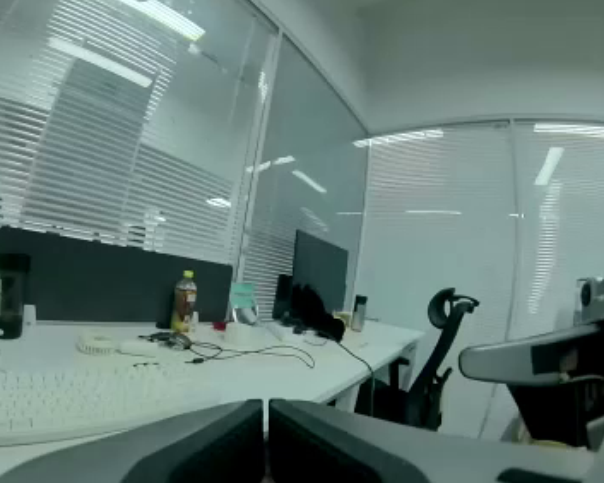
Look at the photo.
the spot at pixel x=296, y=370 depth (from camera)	24.0 in
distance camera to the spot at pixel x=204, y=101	38.7 in
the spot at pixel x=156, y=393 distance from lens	11.8 in
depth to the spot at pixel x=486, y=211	68.7 in
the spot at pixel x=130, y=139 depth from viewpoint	29.2 in
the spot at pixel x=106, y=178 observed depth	26.7 in
